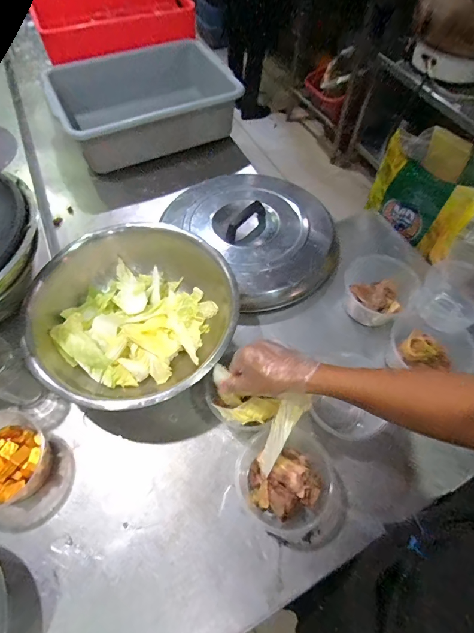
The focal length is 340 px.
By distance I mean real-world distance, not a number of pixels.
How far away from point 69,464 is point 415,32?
1.99 metres

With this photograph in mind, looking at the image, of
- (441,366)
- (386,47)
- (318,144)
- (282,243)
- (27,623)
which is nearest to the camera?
(27,623)

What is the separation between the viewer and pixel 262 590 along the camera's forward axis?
50.7cm

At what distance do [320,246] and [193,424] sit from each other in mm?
483

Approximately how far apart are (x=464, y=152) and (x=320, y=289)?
1.502 ft

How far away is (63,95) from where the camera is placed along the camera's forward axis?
1.02 meters

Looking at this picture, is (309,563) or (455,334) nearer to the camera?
(309,563)

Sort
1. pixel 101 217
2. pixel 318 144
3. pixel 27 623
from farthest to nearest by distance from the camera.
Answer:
pixel 318 144
pixel 101 217
pixel 27 623

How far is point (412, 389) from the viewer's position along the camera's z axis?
0.40m

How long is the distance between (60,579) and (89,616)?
6.7 centimetres

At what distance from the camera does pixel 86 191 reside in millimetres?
935

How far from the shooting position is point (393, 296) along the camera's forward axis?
26.63 inches

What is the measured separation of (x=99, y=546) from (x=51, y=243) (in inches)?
24.81

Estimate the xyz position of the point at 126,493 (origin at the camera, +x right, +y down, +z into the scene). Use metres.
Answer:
(-0.188, 0.301, 0.577)

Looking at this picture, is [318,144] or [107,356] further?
[318,144]

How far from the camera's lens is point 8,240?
59.4 cm

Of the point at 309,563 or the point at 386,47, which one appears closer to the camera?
the point at 309,563

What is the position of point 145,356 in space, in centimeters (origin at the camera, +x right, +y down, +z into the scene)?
(-17.1, 7.4, 63.4)

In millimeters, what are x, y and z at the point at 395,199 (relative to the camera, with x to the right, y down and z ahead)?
(376, -278, 806)

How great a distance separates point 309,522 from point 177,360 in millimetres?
370

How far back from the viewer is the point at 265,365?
48.0cm

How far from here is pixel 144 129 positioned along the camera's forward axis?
3.046 ft

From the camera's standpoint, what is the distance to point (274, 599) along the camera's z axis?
0.50 meters
